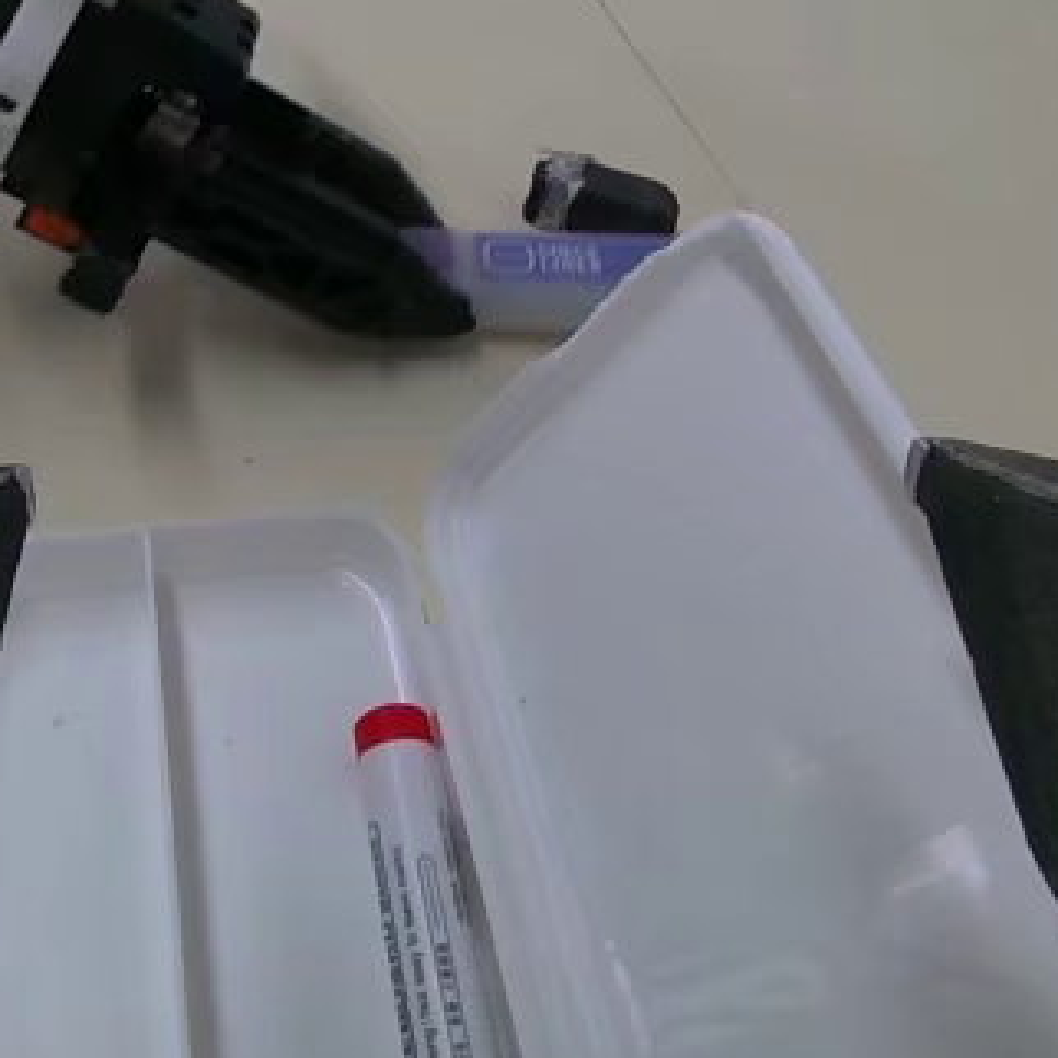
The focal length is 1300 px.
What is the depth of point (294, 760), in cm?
22.5
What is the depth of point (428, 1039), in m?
0.187
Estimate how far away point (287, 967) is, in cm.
20.0
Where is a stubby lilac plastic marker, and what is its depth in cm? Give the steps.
Location: (533, 280)
Edge pixels: (535, 330), (537, 234)
Span in the image = sqrt((537 - 535)^2 + (330 - 234)^2) = 96 px
Real span ≈ 2.3 cm
Distance from the camera = focal length * real span / span in the image = 1300 * 2.3 / 96 = 31.1 cm
